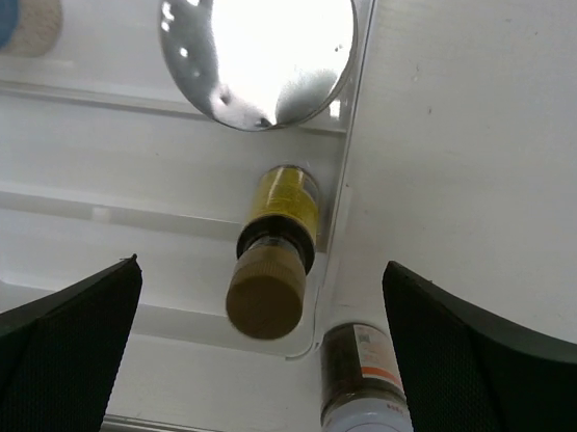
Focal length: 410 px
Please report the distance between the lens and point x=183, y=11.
4.6 inches
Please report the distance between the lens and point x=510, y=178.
11.3 inches
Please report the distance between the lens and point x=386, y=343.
12.6 inches
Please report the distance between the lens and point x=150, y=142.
11.1 inches
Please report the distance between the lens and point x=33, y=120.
11.0 inches
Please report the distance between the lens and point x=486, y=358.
3.0 inches
